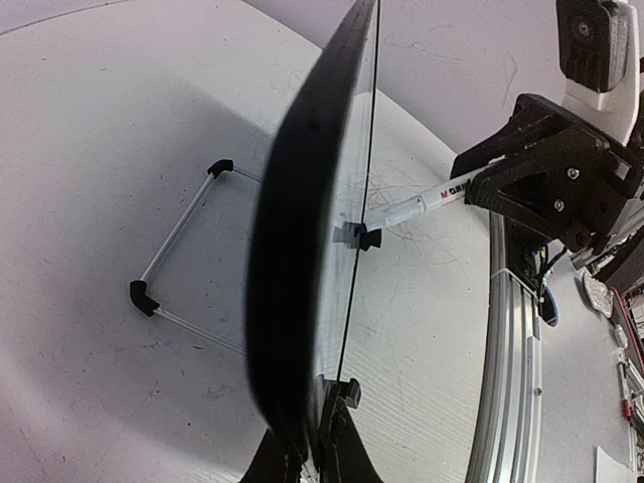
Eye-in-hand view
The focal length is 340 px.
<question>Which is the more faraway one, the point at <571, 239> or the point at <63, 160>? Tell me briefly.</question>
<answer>The point at <63, 160>, by depth.</answer>
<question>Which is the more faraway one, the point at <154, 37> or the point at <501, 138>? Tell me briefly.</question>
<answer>The point at <154, 37>, by depth.</answer>
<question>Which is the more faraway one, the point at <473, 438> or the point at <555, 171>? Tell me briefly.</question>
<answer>The point at <473, 438>, by depth.</answer>
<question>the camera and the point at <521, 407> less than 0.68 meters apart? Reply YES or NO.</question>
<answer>YES.</answer>
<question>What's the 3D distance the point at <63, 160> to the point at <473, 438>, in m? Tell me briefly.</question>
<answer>My estimate is 0.452 meters.</answer>
